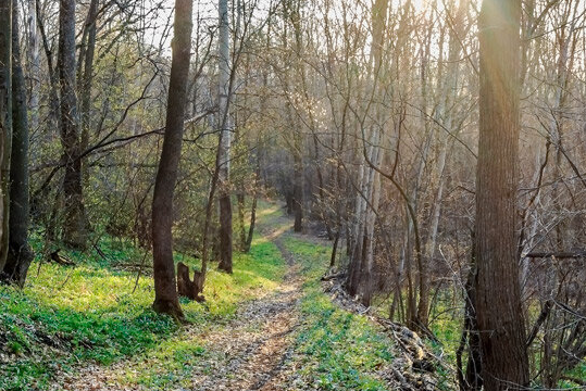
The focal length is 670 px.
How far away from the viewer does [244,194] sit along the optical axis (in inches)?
1103

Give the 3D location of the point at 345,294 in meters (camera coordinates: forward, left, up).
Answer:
(19.37, -1.40, -2.81)

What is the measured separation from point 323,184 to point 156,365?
23.6 meters

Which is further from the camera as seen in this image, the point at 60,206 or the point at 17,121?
the point at 60,206

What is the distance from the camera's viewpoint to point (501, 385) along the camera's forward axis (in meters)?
6.83

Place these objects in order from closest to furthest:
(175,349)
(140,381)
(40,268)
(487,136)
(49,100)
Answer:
(487,136) < (140,381) < (175,349) < (40,268) < (49,100)

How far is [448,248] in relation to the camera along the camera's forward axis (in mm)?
15781

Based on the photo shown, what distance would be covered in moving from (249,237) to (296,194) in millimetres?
17706

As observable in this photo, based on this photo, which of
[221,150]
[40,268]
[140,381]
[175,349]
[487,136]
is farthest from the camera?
[221,150]

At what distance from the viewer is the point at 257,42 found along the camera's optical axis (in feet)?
72.8

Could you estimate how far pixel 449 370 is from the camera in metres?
10.1

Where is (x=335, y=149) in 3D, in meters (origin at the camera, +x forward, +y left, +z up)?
(20.84, -1.22, 1.41)

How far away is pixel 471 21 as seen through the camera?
14.5 m

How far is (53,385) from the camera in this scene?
303 inches

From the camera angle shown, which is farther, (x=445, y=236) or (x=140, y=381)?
(x=445, y=236)

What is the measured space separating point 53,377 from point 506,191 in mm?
5582

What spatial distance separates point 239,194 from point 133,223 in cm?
898

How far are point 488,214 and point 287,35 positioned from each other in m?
18.1

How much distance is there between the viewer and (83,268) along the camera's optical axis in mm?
14157

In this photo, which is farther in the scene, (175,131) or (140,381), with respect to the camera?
(175,131)

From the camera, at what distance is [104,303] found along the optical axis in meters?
11.6

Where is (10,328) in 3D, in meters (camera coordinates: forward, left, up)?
(8.22, 3.62, -1.71)

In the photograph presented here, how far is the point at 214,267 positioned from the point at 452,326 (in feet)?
27.1
